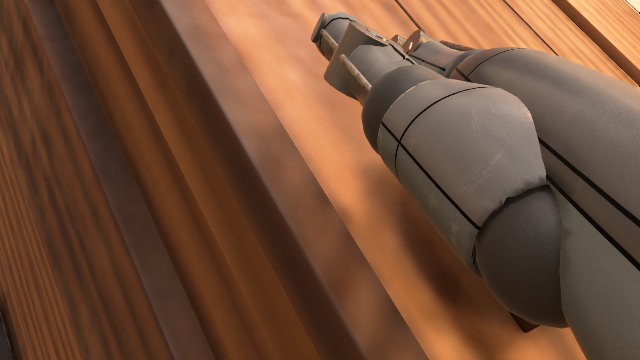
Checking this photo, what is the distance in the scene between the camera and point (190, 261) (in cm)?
32.7

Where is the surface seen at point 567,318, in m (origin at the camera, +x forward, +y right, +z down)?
(0.076, 0.038, 0.021)

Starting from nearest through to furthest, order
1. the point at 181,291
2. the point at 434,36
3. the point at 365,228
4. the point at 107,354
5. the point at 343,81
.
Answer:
the point at 343,81 < the point at 365,228 < the point at 181,291 < the point at 107,354 < the point at 434,36

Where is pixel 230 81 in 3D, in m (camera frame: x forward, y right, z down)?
(0.243, -0.044, -0.048)

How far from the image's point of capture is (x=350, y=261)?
0.682 feet

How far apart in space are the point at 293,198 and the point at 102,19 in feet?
0.851

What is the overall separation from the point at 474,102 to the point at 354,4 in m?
0.374

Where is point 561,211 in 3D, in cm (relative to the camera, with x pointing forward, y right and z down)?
(7.9, 3.8, 0.5)

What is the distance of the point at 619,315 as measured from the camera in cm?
6.4

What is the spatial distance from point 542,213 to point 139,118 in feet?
1.056

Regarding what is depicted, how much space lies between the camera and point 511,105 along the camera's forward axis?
0.326 ft

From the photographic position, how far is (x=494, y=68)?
0.384ft

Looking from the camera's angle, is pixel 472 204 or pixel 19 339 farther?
pixel 19 339

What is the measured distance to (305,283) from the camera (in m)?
0.200

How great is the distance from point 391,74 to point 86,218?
0.341m

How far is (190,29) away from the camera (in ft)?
0.833

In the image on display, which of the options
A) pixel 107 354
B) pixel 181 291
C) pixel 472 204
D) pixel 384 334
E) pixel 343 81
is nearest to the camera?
pixel 472 204

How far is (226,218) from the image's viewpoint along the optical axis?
26.7cm

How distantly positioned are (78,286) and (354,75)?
0.388 meters

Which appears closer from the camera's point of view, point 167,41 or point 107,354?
point 167,41

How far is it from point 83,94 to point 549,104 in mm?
393

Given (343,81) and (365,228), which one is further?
(365,228)

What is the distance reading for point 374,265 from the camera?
0.841 ft
